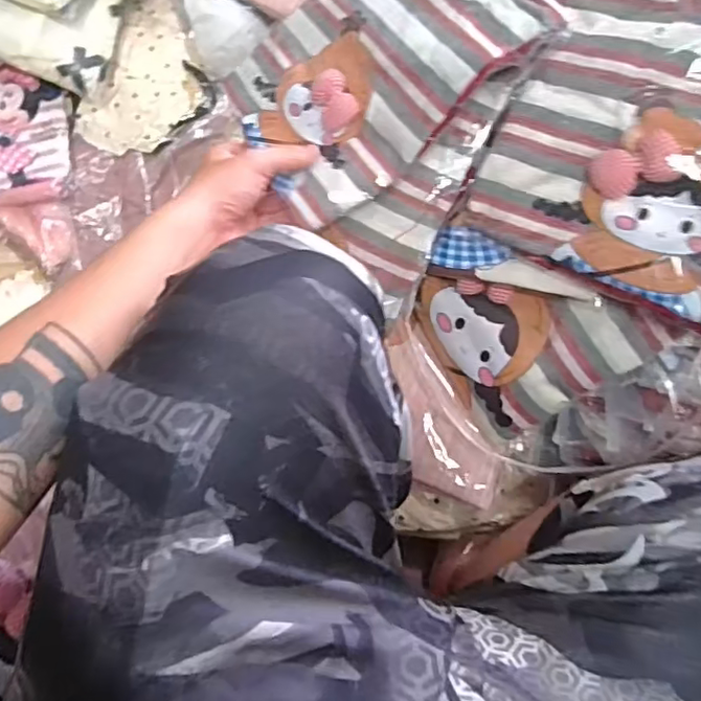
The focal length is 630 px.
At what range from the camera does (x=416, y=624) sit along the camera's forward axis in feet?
1.232

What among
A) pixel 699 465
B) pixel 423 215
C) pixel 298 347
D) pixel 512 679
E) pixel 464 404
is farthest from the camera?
pixel 464 404

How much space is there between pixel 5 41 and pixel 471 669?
66.9 centimetres

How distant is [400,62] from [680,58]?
21.1 cm

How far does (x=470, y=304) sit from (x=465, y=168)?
0.116 meters

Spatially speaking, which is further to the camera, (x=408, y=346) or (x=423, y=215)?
(x=408, y=346)

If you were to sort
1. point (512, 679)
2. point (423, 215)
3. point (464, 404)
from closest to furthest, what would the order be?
point (512, 679), point (423, 215), point (464, 404)

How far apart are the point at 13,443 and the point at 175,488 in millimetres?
99

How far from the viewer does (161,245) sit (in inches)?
16.80

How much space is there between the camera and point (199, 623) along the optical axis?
33.6 centimetres

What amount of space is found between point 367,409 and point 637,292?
0.212 m

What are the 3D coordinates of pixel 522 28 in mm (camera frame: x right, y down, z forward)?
(131, -244, 439)

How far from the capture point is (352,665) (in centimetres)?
35.2

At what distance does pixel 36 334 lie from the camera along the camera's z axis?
0.368 metres

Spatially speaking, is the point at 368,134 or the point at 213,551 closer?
the point at 213,551

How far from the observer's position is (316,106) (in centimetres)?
52.6

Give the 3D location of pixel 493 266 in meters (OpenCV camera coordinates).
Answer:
(0.120, -0.072, 0.505)

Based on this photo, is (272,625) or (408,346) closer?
(272,625)

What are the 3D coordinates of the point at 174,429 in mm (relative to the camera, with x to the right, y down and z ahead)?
(-84, 36, 316)

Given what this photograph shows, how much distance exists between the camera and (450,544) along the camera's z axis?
631 mm

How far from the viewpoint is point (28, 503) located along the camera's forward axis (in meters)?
0.369

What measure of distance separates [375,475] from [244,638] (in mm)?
103

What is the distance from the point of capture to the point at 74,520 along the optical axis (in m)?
0.349
